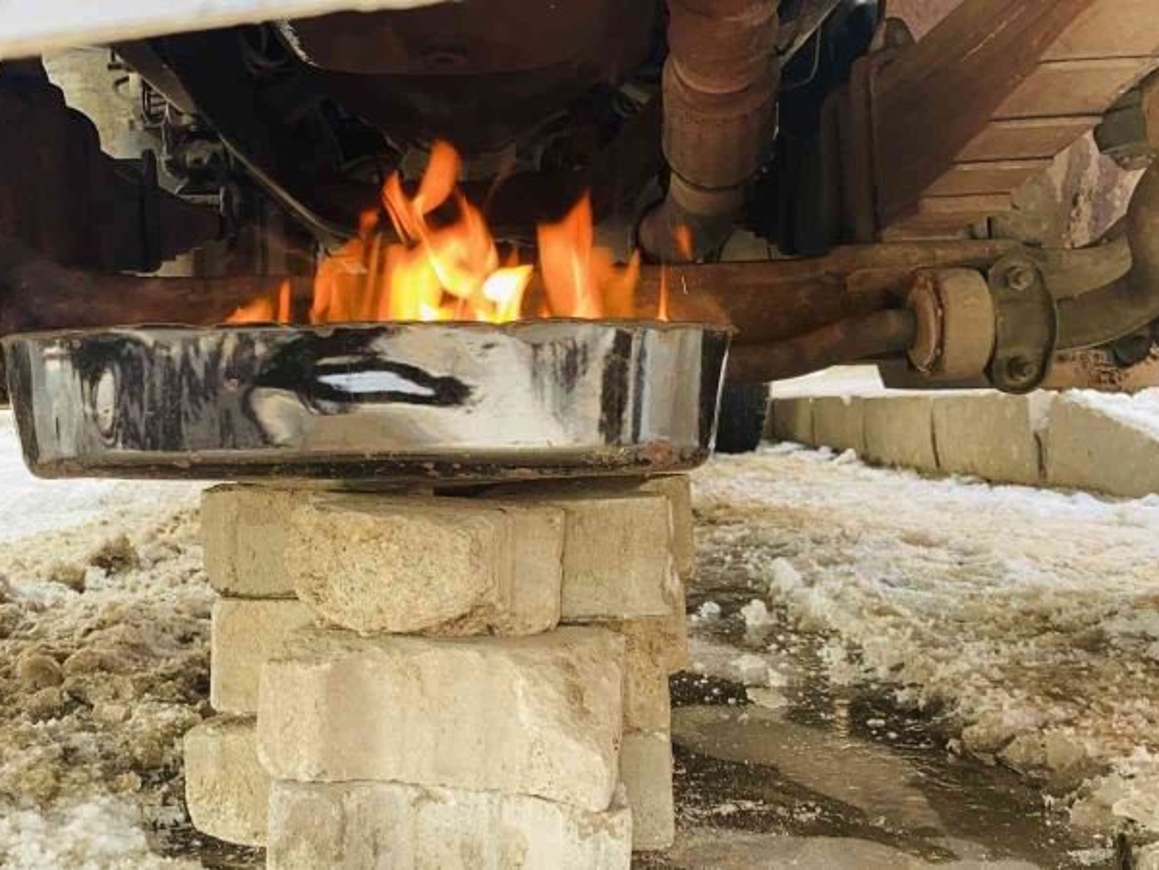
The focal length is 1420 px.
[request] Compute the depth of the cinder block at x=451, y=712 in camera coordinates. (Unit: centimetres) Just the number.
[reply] 76.9
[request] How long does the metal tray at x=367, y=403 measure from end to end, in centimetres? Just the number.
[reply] 35.0
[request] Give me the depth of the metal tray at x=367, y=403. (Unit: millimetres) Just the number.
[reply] 698
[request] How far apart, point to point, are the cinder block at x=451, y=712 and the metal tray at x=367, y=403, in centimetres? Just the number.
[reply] 18.5
